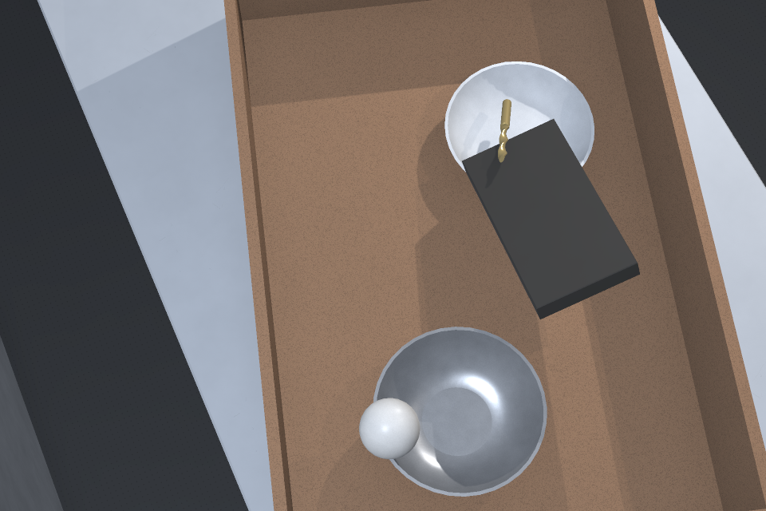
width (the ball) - 5.0 cm
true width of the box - 9.7 cm
